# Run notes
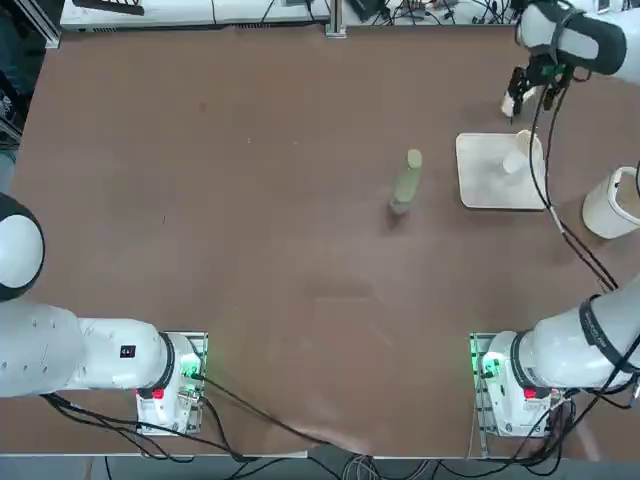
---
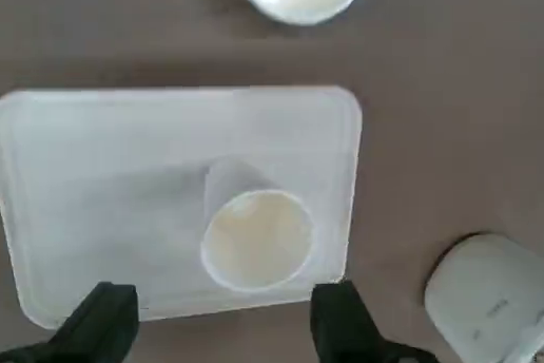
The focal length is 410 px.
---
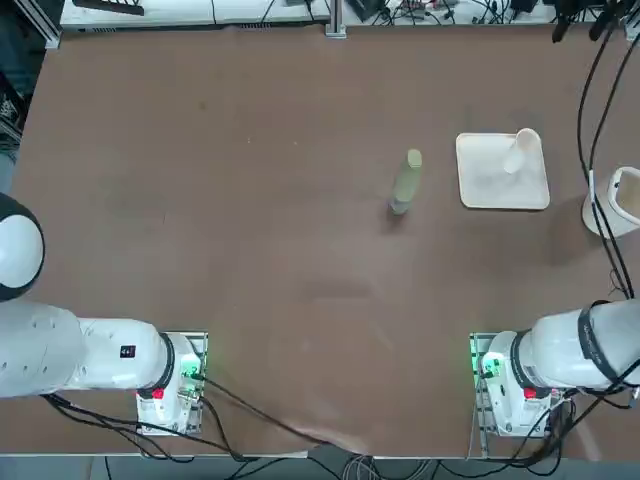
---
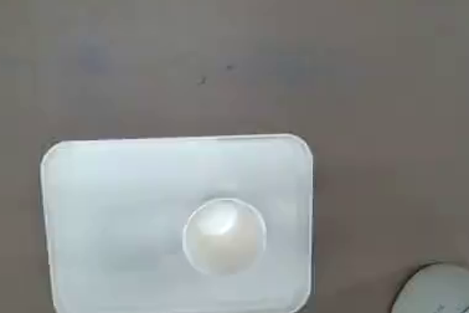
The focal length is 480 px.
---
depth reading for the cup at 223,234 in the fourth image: 56.0 cm
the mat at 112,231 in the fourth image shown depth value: 55.2 cm
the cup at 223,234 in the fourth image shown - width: 9.6 cm
